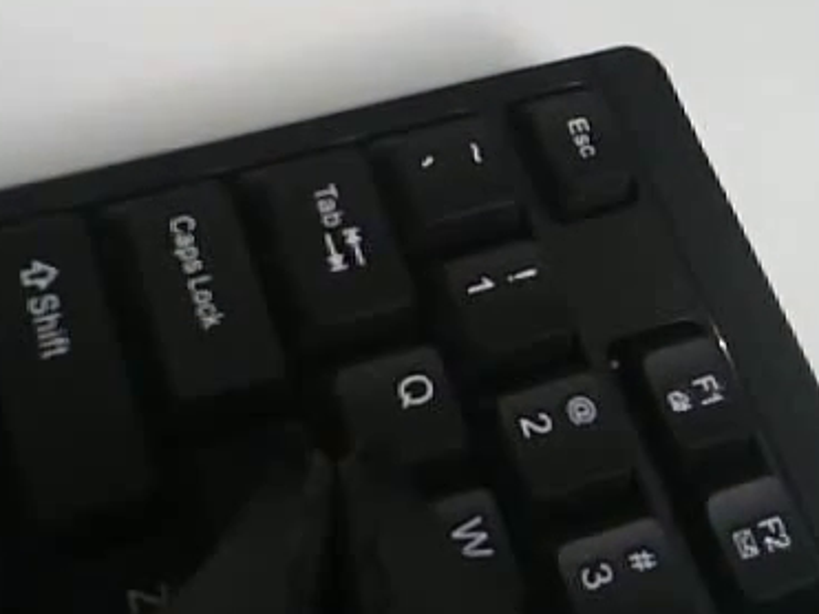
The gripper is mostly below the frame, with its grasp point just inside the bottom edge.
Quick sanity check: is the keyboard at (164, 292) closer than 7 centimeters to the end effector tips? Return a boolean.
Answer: True
